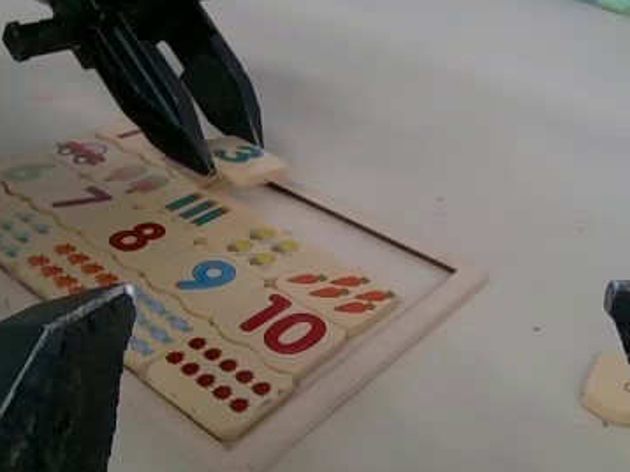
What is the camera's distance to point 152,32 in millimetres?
303

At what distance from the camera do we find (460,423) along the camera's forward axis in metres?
0.192

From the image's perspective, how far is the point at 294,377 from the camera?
19.7 cm

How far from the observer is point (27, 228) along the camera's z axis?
10.18 inches

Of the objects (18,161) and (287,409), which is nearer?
(287,409)

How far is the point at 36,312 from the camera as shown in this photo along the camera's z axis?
0.081 m

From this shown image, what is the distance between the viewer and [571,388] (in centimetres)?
20.7

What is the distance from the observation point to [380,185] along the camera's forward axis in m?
0.312

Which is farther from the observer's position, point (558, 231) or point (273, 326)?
point (558, 231)

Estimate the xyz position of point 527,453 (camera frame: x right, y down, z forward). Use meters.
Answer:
(0.057, 0.059, 0.184)

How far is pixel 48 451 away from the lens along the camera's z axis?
70 millimetres

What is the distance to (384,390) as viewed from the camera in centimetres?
20.1

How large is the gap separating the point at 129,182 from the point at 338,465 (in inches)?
6.47

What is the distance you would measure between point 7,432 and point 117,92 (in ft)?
0.774

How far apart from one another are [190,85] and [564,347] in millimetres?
193

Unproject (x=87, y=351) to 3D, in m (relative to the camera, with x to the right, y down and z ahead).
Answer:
(-0.028, 0.014, 0.082)

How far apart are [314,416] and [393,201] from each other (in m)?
0.133

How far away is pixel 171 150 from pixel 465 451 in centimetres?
16.7

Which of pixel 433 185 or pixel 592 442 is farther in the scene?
pixel 433 185

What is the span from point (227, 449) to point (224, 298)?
61 millimetres

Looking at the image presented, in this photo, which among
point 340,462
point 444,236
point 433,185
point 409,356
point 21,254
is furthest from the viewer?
point 433,185

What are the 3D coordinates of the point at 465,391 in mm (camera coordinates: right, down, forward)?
(44, 46, 203)

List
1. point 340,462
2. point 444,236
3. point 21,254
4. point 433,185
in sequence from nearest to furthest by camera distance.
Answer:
point 340,462 < point 21,254 < point 444,236 < point 433,185
